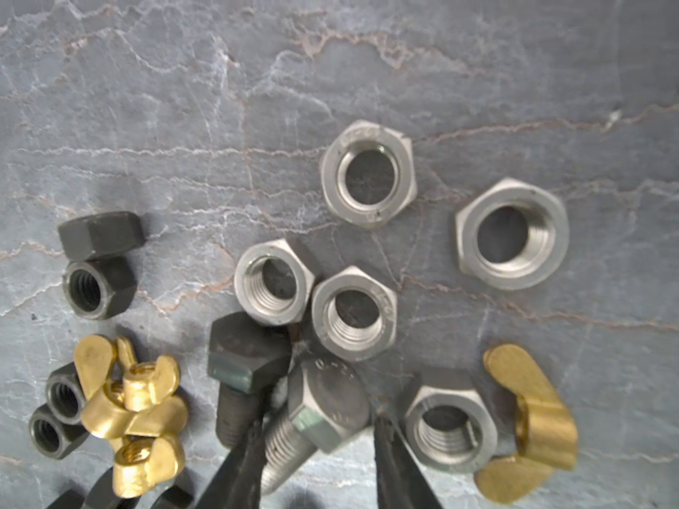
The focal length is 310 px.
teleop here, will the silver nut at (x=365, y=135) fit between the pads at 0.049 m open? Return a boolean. true
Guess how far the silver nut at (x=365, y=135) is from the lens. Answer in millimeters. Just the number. 77
